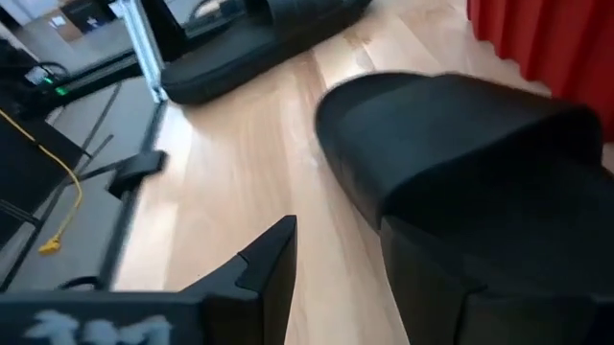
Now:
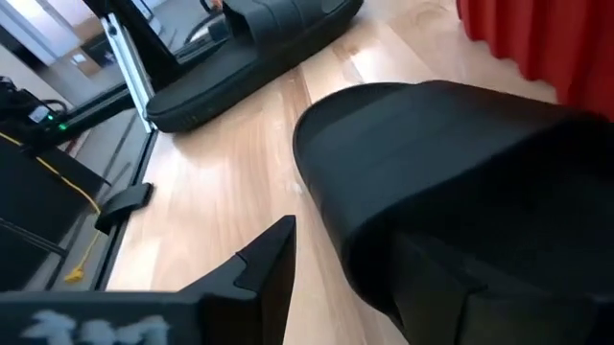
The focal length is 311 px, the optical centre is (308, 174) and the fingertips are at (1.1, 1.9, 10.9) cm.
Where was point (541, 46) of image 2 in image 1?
[543, 50]
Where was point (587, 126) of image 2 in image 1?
[581, 119]
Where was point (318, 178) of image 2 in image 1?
[350, 150]
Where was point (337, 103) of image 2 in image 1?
[356, 87]
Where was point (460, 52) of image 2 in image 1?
[467, 50]
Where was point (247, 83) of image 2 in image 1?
[260, 62]
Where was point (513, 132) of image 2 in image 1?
[517, 120]
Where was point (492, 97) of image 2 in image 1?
[500, 90]
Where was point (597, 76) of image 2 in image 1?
[588, 79]
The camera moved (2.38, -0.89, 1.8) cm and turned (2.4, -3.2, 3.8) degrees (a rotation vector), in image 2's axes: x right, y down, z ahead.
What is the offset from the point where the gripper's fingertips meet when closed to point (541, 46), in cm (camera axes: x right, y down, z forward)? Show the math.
Match in image 1: (543, 50)
Lens distortion: small
Corrected for the turn = (543, 50) rotated by (-2.4, 3.2, -3.8) degrees = (558, 44)
Disparity in x = 558 - 541 = 17 px
Pixels from centre = 558 - 308 = 250 px
Depth = (focal length * move right - pixels from centre * move ahead) / disparity = (311 * 2.38 - 250 * 1.8) / 17 = (740.18 - 450) / 17 = 290.18 / 17 = 17.1 cm
Right of the camera ≈ 13.0 cm
Down from the camera ≈ -7.2 cm
From the fingertips = (right, down, depth) - fingertips = (13.0, -7.2, 17.1) - (1.1, 1.9, 10.9) = (11.9, -9.1, 6.2) cm
If I closed now, would that point be between the fingertips? no
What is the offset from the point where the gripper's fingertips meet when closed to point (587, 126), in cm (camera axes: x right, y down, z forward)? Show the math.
Match in image 1: (581, 119)
Lens distortion: small, but the point shifts too little to triangulate reliably
Depth by eye ≈ 9.9 cm
Right of the camera = (x - centre x) * depth / focal length = (587 - 308) * 9.9 / 311 = 8.9 cm
Down from the camera = (y - centre y) * depth / focal length = (126 - 174) * 9.9 / 311 = -1.5 cm
From the fingertips = (right, down, depth) - fingertips = (8.9, -1.5, 9.9) - (1.1, 1.9, 10.9) = (7.8, -3.4, -1.0) cm
If I closed now, would that point be between the fingertips? no
